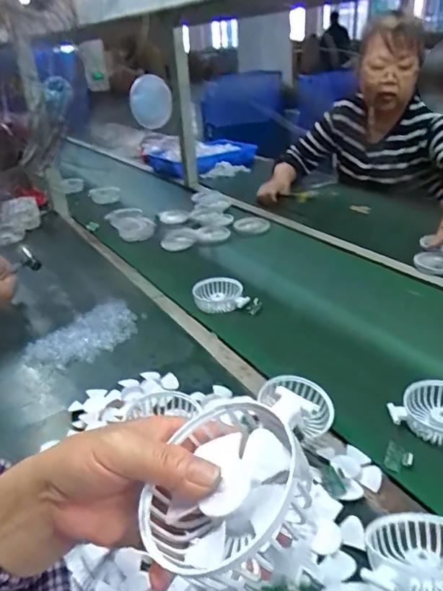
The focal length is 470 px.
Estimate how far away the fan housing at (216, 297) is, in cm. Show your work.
Endpoints: (193, 301), (248, 297)
Real size ≈ 10.0 cm
Apparent size = √((248 − 193)² + (301 − 297)²) = 55 px
Depth = focal length × real size / apparent size = 470 × 10.0 / 55 = 85.5 cm
